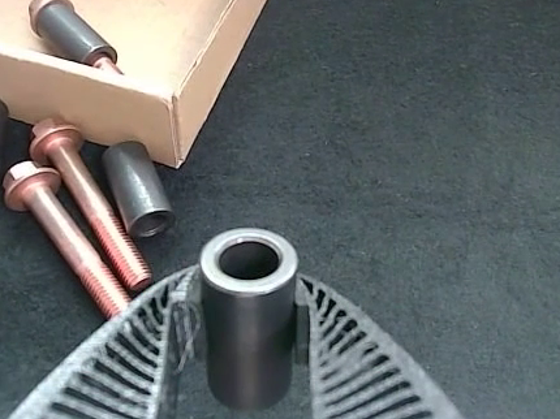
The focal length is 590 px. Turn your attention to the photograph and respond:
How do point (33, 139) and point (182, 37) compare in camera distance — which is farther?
point (182, 37)

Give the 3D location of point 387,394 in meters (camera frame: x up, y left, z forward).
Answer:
(-0.029, -0.017, 0.096)

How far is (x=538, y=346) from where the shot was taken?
20.8 centimetres

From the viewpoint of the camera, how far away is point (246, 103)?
257 millimetres

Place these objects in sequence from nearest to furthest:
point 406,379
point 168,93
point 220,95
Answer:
point 406,379 → point 168,93 → point 220,95

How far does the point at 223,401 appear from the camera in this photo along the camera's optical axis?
13.3cm

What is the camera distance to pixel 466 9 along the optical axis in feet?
1.007

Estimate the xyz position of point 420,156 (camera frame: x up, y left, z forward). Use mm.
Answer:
(22, -59, 250)

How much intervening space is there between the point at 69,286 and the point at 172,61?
11.0cm

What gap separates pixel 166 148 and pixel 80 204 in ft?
0.124

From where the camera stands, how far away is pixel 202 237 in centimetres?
21.9

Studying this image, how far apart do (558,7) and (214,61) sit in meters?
0.198

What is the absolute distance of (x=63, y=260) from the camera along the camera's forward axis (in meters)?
0.209

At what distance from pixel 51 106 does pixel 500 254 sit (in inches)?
7.07

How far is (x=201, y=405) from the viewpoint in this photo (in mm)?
187

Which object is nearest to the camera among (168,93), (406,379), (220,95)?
(406,379)

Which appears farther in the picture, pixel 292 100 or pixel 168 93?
pixel 292 100

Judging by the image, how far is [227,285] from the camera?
0.110m

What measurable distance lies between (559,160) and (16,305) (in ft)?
0.726

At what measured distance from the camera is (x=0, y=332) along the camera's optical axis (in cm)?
19.3

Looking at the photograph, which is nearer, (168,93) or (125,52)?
(168,93)

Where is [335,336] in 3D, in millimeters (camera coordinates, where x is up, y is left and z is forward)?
(-23, -10, 108)
